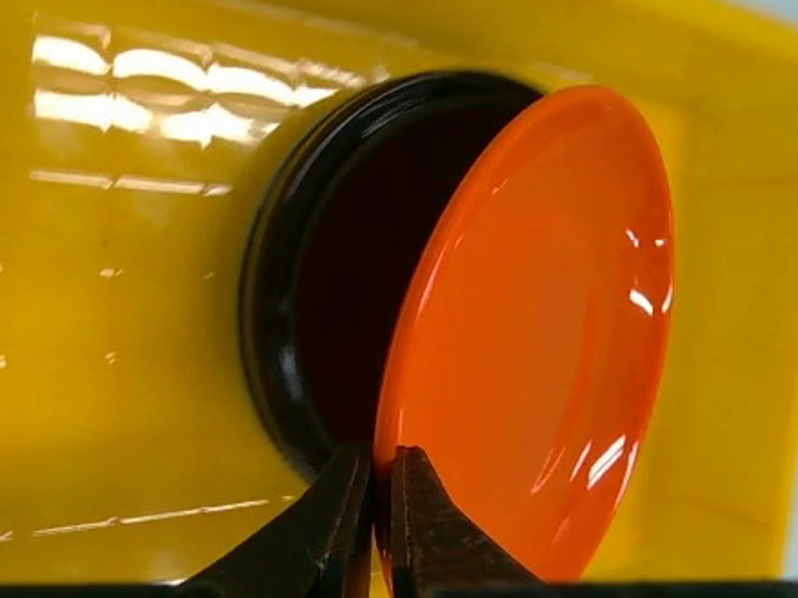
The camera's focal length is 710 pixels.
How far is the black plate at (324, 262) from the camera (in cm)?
20.4
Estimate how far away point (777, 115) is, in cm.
28.3
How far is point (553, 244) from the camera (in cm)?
19.7
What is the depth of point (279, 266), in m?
0.188
